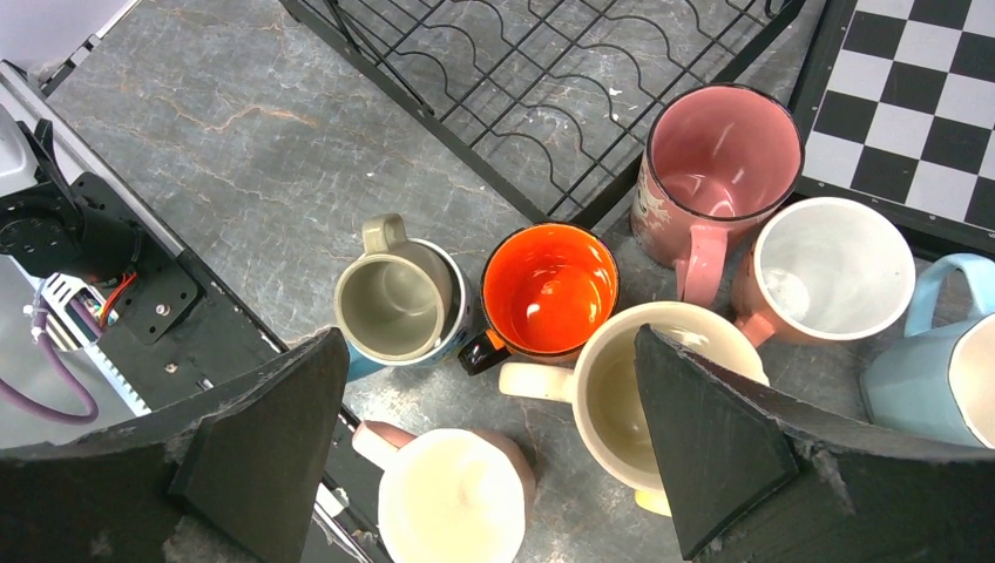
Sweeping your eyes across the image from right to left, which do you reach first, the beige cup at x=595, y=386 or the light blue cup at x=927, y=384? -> the light blue cup
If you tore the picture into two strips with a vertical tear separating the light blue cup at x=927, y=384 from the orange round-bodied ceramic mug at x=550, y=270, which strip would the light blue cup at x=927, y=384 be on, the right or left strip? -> right
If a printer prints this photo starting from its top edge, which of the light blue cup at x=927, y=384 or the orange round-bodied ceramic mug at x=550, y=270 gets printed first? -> the orange round-bodied ceramic mug
